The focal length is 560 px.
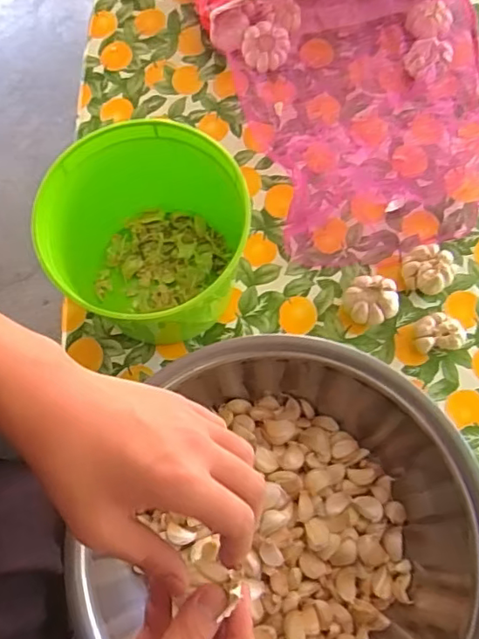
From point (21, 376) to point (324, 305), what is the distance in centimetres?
45.1

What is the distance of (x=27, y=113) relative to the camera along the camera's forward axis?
1637 mm

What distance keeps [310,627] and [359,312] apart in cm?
33.6

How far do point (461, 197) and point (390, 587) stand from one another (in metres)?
0.465

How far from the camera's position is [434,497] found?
60.7 centimetres

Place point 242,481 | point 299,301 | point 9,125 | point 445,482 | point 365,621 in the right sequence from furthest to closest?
point 9,125 > point 299,301 > point 445,482 > point 365,621 > point 242,481

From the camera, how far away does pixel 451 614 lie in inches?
22.08

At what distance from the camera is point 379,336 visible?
0.668 meters

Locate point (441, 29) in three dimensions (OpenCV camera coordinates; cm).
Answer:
(27.2, -39.0, 77.5)

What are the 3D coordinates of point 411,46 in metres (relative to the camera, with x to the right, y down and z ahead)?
(0.224, -0.356, 0.750)

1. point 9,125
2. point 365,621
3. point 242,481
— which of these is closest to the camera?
point 242,481

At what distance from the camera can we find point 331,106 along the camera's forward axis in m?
0.771

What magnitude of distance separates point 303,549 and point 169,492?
1.044ft

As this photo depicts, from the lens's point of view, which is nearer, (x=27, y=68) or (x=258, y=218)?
(x=258, y=218)

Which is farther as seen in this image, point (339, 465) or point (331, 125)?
point (331, 125)

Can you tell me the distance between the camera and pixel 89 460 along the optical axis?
28.8 centimetres

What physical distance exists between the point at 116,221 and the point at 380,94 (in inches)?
15.30

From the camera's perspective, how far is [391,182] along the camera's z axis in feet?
2.389

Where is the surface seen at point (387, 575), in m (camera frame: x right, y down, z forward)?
(0.150, 0.259, 0.557)

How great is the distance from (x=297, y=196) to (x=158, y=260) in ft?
0.648

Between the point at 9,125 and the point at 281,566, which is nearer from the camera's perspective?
the point at 281,566

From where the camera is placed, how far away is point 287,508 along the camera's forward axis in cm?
55.6

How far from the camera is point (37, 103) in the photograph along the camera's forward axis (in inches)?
64.73
